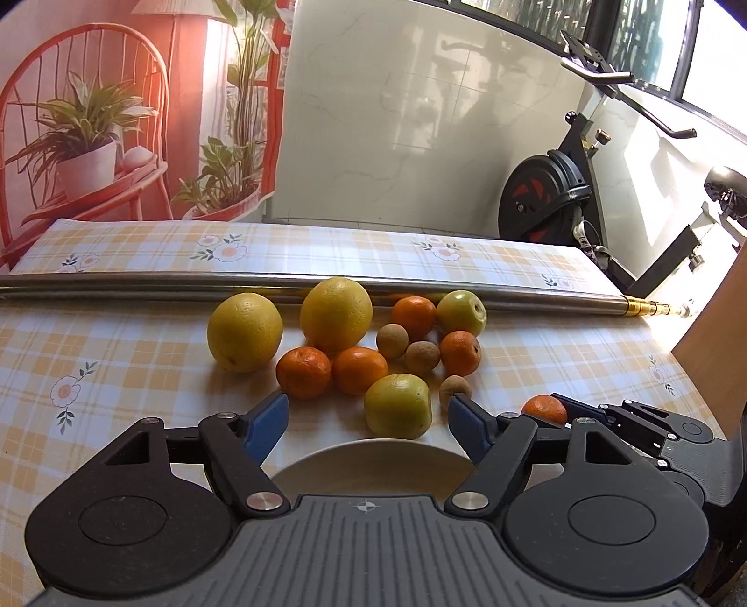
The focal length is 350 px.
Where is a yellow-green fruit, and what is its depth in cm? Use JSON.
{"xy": [245, 327], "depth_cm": 22.6}
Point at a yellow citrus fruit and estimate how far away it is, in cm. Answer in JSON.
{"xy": [335, 310], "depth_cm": 25.8}
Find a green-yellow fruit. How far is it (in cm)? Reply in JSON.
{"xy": [460, 310], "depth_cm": 29.5}
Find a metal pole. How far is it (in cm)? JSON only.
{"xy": [92, 285], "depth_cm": 25.8}
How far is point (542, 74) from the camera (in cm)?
108.1
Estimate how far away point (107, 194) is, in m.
0.517
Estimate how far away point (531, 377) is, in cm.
30.0
